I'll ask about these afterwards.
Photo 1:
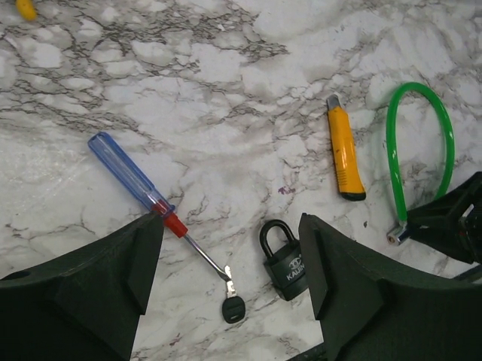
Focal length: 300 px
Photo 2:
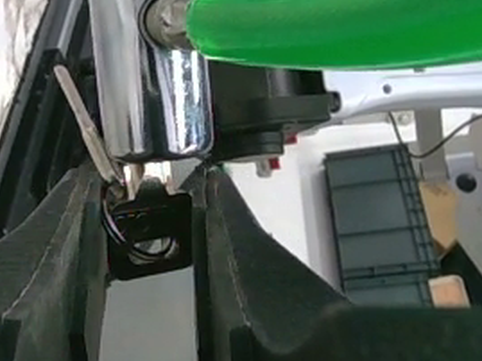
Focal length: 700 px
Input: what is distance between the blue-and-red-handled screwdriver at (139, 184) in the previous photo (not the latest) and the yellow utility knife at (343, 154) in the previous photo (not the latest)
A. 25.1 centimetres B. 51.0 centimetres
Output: A. 25.1 centimetres
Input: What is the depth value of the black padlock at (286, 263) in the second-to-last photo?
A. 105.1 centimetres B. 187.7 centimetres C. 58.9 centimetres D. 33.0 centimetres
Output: D. 33.0 centimetres
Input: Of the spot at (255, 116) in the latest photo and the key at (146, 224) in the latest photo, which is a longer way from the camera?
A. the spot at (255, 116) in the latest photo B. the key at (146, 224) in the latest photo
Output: A. the spot at (255, 116) in the latest photo
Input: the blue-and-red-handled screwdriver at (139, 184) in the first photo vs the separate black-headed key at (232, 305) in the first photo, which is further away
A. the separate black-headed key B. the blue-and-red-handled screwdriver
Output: A. the separate black-headed key
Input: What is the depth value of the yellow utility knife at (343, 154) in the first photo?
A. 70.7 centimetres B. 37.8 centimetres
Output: B. 37.8 centimetres
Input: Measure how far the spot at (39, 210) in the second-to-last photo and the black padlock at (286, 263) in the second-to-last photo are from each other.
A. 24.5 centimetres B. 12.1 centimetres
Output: A. 24.5 centimetres
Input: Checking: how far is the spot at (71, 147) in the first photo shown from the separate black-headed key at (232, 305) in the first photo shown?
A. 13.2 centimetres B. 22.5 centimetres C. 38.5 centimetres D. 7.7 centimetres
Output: B. 22.5 centimetres
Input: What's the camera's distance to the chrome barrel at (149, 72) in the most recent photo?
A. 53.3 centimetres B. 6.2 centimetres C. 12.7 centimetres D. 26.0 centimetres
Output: C. 12.7 centimetres
